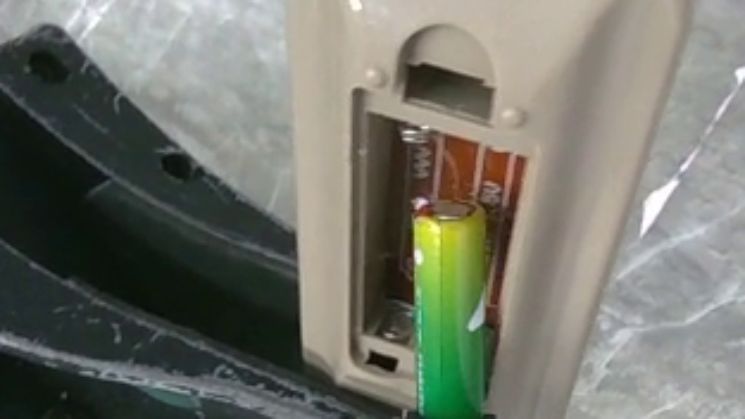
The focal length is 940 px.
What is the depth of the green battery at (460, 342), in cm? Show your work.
Real span ≈ 1.0 cm
Endpoints: (415, 342), (486, 342)
Span in the image = 486 − 415 = 71 px
Distance from the camera = focal length × real span ÷ span in the image = 940 × 1.0 ÷ 71 = 13.2 cm
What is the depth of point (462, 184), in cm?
13.1
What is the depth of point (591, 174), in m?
0.117
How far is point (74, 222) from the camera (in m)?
0.192
